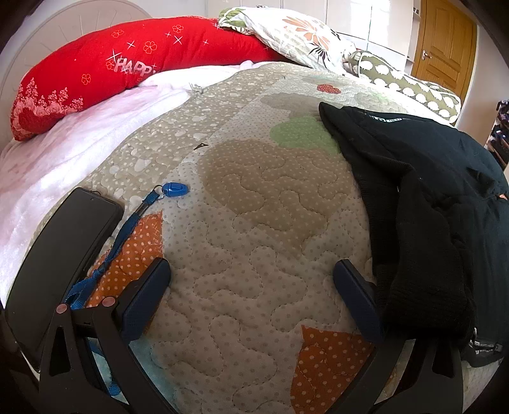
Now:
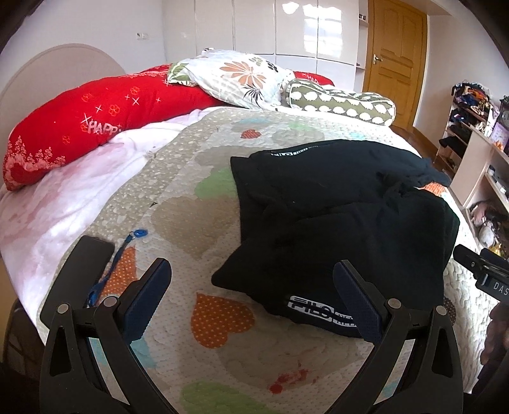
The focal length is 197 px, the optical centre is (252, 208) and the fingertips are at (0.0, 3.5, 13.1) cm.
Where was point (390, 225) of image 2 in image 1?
[492, 230]
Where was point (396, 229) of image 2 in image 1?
[496, 235]
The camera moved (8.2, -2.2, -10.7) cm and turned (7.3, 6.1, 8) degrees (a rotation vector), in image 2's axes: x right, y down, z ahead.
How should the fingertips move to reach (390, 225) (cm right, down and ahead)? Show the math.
In image 1: (492, 230)
Lens distortion: too large to triangulate
Depth ≈ 21.3 cm
Right of the camera ≈ 18.3 cm
Down from the camera ≈ 2.3 cm
Offset = (right, down, depth) − fingertips = (18.3, 2.3, 21.3) − (0.0, 3.5, 13.1) = (18.3, -1.2, 8.2) cm
Is that point where the fingertips would close? no
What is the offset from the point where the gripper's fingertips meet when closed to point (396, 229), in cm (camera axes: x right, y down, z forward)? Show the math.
In image 1: (496, 235)
Lens distortion: too large to triangulate
Depth ≈ 20.8 cm
Right of the camera ≈ 19.2 cm
Down from the camera ≈ 2.8 cm
Offset = (right, down, depth) − fingertips = (19.2, 2.8, 20.8) − (0.0, 3.5, 13.1) = (19.2, -0.7, 7.7) cm
Is that point where the fingertips would close? no
